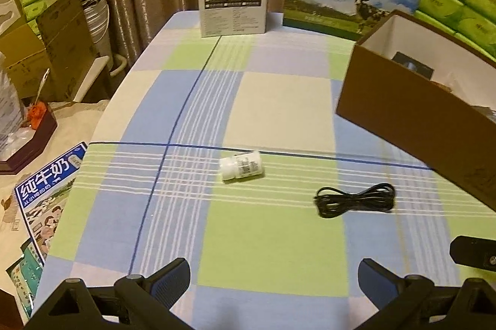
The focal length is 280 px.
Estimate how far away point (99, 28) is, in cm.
99.3
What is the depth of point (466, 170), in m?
0.317
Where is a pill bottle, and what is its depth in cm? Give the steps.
Location: (247, 164)
Edges: (219, 170), (261, 161)
Size in pixels = √((261 − 219)² + (170 − 161)²) = 43 px
Real size ≈ 4.8 cm
Distance = focal length × real size / size in pixels = 280 × 4.8 / 43 = 31.3 cm
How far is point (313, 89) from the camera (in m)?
0.421
